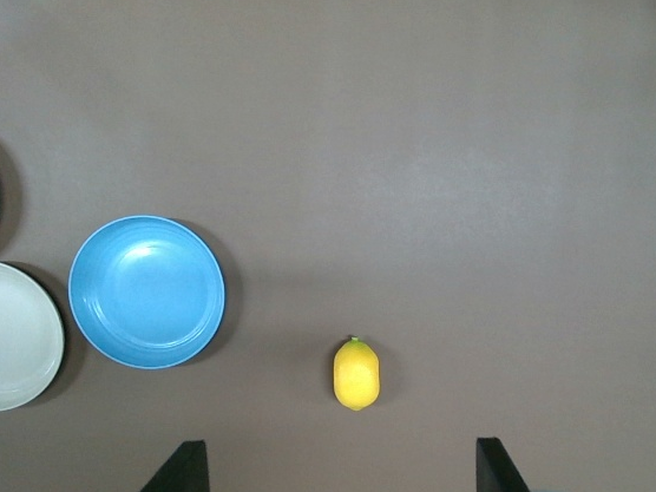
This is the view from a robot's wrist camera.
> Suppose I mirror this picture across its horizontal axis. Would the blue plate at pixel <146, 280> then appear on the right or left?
left
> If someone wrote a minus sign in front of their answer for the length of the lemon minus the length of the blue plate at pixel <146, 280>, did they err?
no
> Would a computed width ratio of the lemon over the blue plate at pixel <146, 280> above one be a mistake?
yes
